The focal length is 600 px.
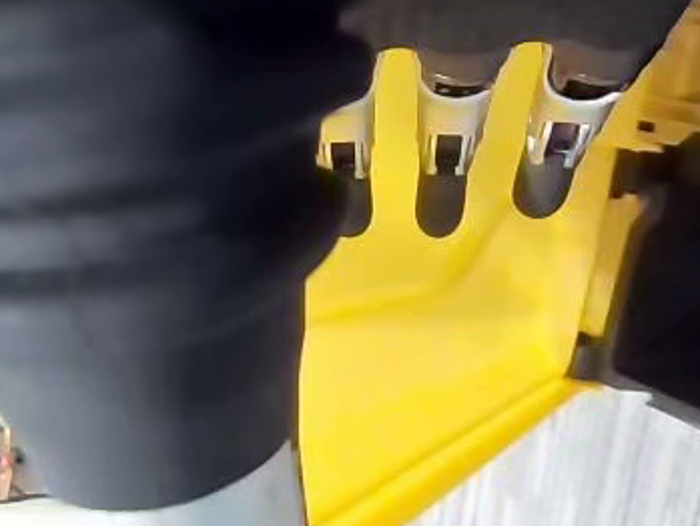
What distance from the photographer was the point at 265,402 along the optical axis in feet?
0.194

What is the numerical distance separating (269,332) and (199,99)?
22 mm

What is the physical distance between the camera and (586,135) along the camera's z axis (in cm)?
14.4

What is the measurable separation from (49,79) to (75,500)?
38 mm

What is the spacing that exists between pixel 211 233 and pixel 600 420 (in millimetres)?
824

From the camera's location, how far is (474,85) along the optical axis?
13.0 cm

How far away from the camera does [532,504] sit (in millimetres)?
863

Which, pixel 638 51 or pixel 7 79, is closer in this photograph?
pixel 7 79

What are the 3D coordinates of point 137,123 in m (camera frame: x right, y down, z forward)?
(-0.015, -0.010, 0.045)

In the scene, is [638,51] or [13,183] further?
[638,51]

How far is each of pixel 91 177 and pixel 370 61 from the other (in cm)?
3.2

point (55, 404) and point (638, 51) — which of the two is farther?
point (638, 51)

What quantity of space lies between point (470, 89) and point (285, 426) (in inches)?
3.71

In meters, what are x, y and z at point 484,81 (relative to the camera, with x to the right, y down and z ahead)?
(0.028, -0.037, 0.130)

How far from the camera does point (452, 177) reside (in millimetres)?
162

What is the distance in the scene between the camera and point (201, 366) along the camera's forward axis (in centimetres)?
5.3

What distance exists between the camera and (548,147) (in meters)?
0.152

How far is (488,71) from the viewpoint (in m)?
0.122

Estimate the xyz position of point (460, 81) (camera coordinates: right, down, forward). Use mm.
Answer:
(23, -36, 128)

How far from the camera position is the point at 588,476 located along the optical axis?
0.782 metres

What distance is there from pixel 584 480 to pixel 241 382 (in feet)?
2.781
